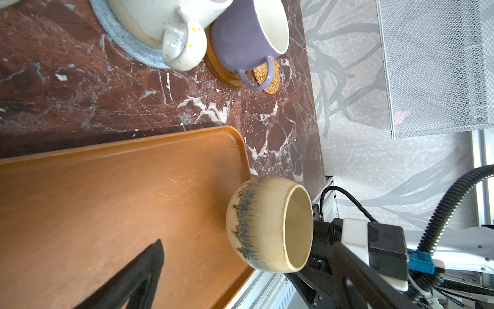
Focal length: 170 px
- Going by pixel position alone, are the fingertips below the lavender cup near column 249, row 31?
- yes
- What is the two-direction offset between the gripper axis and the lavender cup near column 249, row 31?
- right: 0.007 m / up: 0.118 m
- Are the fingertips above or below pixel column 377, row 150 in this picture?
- below
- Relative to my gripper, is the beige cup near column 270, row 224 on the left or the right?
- right
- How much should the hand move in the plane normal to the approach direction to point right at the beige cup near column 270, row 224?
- right: 0.025 m / down: 0.044 m
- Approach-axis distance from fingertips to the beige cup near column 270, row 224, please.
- ~0.060 m
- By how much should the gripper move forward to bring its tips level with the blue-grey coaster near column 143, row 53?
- ~0.152 m
